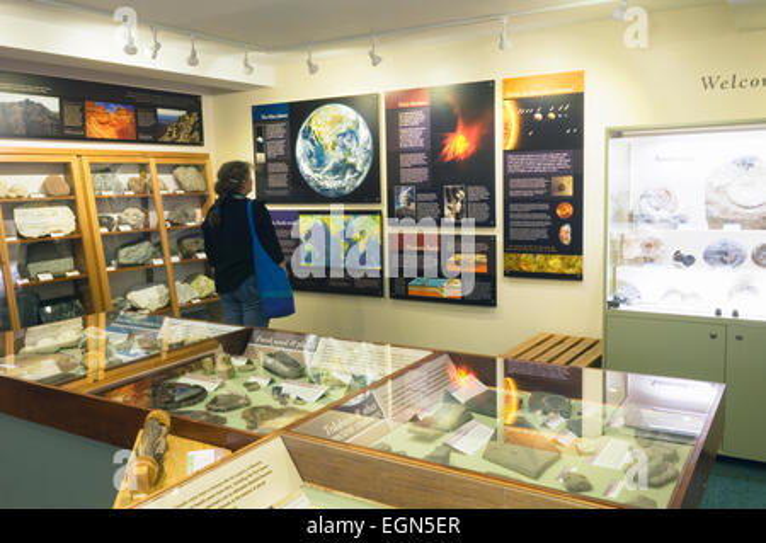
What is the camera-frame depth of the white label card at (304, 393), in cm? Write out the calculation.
Edges: (280, 385), (326, 391)
Real size across the view: about 16.3 cm
Apparent size = sqrt((326 - 280)^2 + (391 - 385)^2) = 46 px
Focal length: about 640 px
Distance from the camera = focal length * real size / apparent size = 640 * 16.3 / 46 = 226.8 cm
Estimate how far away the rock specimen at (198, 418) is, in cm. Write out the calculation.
Edges: (176, 412), (226, 422)
Real size across the view: about 16.0 cm
Apparent size = sqrt((226 - 176)^2 + (422 - 412)^2) = 51 px
Distance from the camera = focal length * real size / apparent size = 640 * 16.0 / 51 = 200.8 cm
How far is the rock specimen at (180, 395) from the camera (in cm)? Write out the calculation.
Edges: (152, 395), (207, 395)
Real size across the view: about 18.9 cm
Apparent size = 207 - 152 = 55 px
Distance from the camera = focal length * real size / apparent size = 640 * 18.9 / 55 = 219.9 cm
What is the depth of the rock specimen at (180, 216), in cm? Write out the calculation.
Edges: (165, 219), (197, 212)
Real size across the view: about 29.4 cm
Apparent size = sqrt((197 - 165)^2 + (219 - 212)^2) = 33 px
Distance from the camera = focal length * real size / apparent size = 640 * 29.4 / 33 = 570.2 cm
